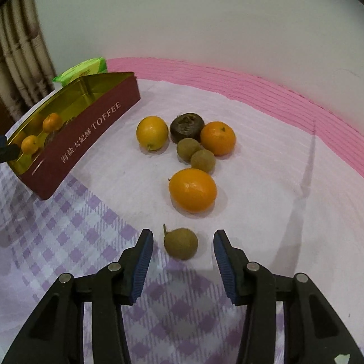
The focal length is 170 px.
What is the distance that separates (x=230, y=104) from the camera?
250 mm

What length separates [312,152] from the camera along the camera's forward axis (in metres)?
0.188

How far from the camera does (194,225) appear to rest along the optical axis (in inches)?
5.79

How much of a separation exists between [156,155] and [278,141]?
16.1cm

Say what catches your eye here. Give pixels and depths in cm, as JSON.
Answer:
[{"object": "checked cloth", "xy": [77, 246], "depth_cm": 13.5}]

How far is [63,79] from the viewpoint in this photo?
0.923 ft

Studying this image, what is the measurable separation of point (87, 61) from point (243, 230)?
50.1cm

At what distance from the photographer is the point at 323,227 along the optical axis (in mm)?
131

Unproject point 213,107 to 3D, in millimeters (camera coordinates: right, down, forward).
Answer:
(47, -116, 247)

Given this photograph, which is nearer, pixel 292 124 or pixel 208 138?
pixel 208 138

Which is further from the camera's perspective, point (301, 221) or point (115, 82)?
point (115, 82)

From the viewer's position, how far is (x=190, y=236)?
0.403 ft

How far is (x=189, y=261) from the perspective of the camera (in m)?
0.129

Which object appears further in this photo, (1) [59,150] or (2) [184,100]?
(2) [184,100]

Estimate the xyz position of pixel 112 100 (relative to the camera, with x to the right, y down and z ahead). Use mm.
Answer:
(-100, -120, 217)

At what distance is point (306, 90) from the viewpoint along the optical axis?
0.263 metres

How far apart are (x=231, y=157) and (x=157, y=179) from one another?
8.5cm

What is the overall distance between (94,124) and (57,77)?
0.301m
